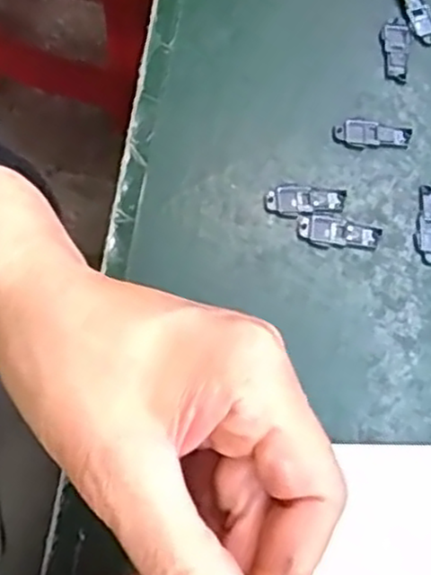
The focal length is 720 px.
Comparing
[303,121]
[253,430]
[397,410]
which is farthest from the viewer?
[303,121]

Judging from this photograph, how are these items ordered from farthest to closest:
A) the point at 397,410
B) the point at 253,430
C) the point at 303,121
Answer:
1. the point at 303,121
2. the point at 397,410
3. the point at 253,430

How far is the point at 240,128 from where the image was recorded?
0.363 m

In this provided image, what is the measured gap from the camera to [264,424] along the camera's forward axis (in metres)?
0.204

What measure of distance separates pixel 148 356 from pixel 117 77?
0.824 metres

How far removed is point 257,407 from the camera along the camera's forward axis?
203mm

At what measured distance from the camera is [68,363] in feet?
0.683

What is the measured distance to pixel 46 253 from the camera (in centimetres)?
23.4

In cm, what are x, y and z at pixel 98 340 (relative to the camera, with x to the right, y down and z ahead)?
(-3.4, 1.5, 21.0)

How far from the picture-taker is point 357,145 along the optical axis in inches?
14.30

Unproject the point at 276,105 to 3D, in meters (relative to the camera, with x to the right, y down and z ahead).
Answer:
(0.032, -0.096, 0.368)

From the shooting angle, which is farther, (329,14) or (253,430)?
(329,14)

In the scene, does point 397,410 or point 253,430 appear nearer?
point 253,430

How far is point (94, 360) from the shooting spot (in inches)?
8.17

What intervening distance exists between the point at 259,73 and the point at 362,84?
0.056m

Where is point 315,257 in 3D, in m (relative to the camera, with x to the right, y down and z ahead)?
(0.048, -0.015, 0.347)

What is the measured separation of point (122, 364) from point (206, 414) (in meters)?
0.027

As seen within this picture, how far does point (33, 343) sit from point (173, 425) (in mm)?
47

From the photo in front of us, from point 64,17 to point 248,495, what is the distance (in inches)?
43.44

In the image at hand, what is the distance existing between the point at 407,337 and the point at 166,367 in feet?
0.554

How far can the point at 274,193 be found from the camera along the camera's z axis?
35.3cm

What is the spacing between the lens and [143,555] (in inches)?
7.85
